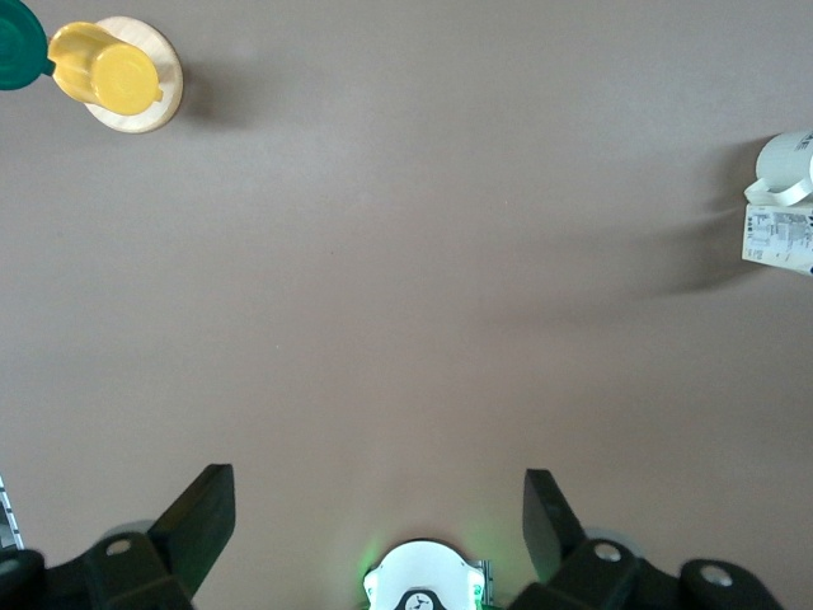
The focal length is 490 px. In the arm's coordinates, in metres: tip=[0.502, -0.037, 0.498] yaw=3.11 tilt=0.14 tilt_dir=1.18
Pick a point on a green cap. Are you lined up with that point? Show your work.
Green cap: pixel (23, 43)
Going straight down, the gripper lands at: (420, 275)
Error right in the image ≈ -0.291 m
Error up in the image ≈ 0.220 m
Image right, in the arm's axes = (cos(yaw), sin(yaw)) = (cos(3.11), sin(3.11)) = (-1.000, 0.032)
Image up, in the arm's axes = (-sin(yaw), cos(yaw)) = (-0.032, -1.000)
Move = error right · image right + error up · image up = -0.291 · (-1.000, 0.032) + 0.220 · (-0.032, -1.000) = (0.284, -0.229) m
Target = tip + move = (0.502, -0.037) + (0.284, -0.229) = (0.786, -0.266) m
Length of the move = √(0.284² + (-0.229)²) = 0.365 m
Lined up (within 0.02 m)? 0.365 ≥ 0.02, so no
